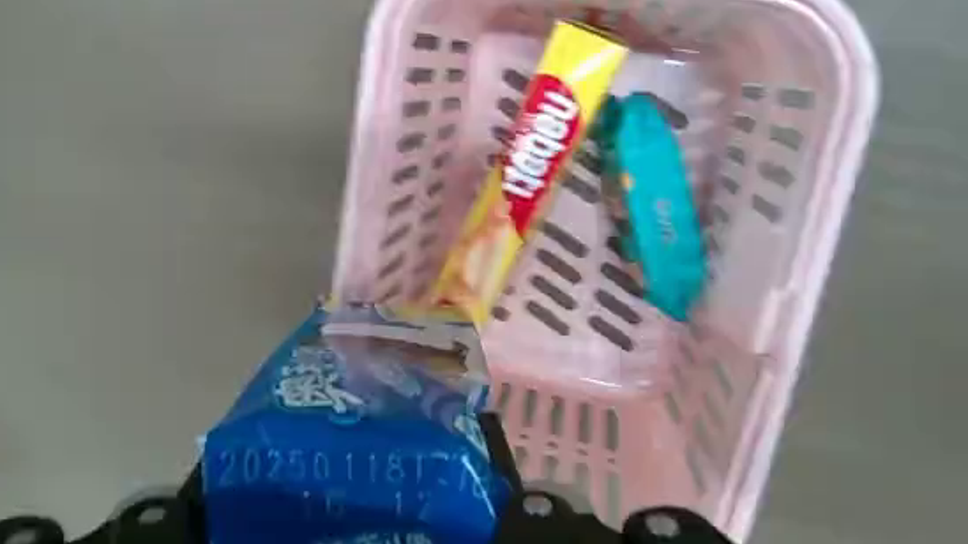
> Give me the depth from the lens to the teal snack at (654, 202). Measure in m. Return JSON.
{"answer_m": 0.381}
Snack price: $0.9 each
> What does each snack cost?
$0.9
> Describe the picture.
A black gripper holds a blue package near a pink plastic basket that has a yellow snack package and a teal package in it.
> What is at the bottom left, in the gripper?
It is a shiny blue package with white printing.
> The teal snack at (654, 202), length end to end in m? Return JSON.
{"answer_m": 0.132}
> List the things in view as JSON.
["pink basket", "yellow snack package", "teal package", "blue package", "black gripper"]
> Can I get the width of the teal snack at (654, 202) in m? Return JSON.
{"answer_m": 0.037}
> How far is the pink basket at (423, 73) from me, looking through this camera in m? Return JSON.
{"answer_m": 0.333}
